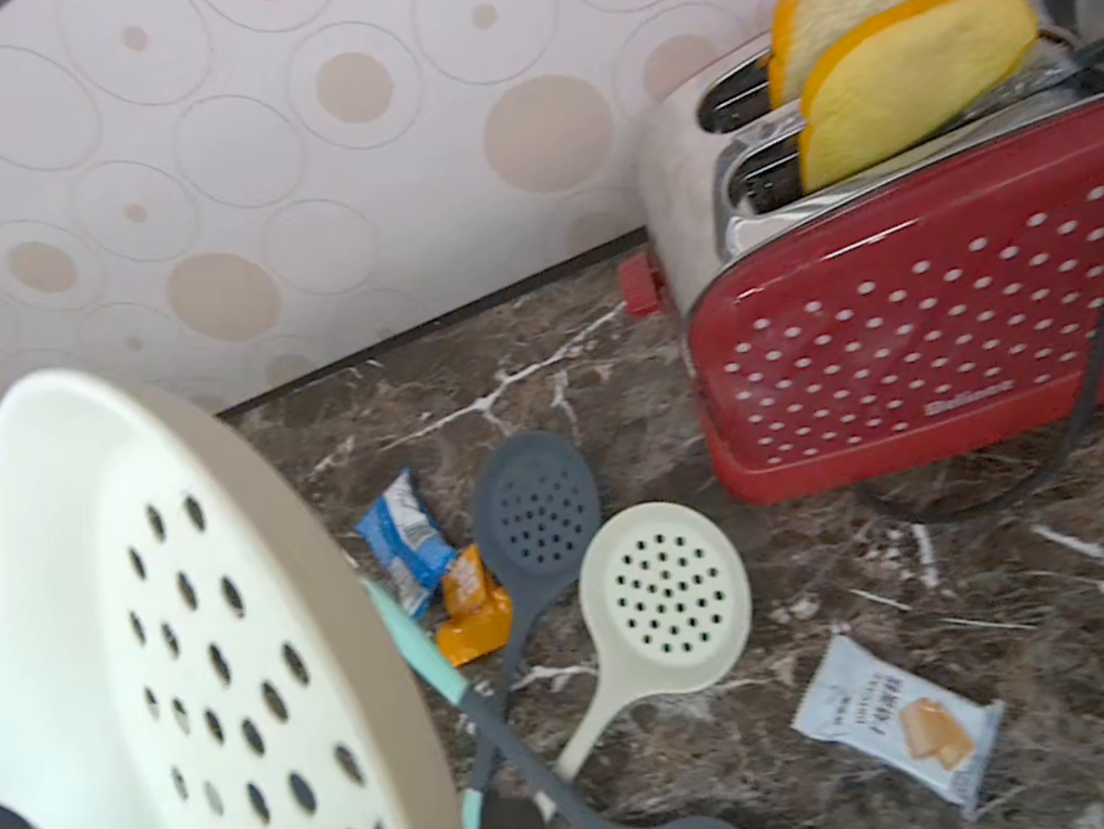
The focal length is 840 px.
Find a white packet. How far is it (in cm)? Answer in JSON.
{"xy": [875, 709], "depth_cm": 43.0}
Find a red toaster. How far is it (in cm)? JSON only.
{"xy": [883, 307], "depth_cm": 39.9}
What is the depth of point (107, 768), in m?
0.14
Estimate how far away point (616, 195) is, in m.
0.73
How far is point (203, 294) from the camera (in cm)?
79.1
